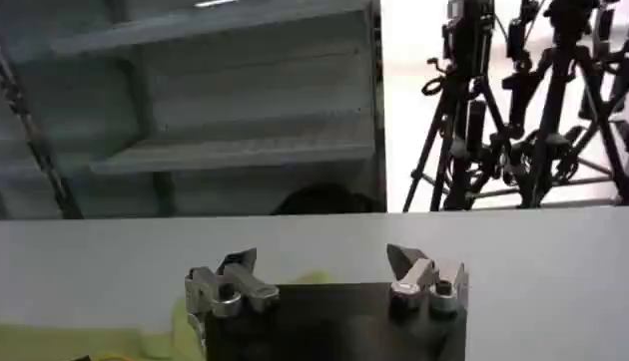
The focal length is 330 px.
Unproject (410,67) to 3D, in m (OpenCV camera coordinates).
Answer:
(0.341, -0.400, 1.170)

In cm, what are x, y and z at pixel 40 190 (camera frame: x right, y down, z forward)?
(-133.0, 5.1, 159.3)

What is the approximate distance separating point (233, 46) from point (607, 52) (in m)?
1.160

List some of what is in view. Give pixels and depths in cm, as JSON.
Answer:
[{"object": "shirt", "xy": [84, 344], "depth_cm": 28.5}]

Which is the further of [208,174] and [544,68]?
[208,174]

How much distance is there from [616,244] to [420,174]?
3.077 ft

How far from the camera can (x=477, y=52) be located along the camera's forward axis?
762 millimetres

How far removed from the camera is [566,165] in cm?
100.1

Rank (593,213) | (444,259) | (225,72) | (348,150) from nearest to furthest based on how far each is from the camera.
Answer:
(444,259)
(593,213)
(348,150)
(225,72)

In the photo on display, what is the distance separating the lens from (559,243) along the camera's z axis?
1.078 feet

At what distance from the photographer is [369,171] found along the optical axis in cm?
126.9

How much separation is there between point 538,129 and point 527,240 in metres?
0.762

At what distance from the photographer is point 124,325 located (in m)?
0.299

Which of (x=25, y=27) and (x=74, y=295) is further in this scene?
(x=25, y=27)

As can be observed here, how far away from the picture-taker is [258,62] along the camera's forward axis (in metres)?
1.207

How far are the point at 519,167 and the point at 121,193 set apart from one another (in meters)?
1.347

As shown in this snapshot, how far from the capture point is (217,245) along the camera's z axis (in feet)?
1.328

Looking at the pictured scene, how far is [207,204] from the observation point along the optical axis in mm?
1431
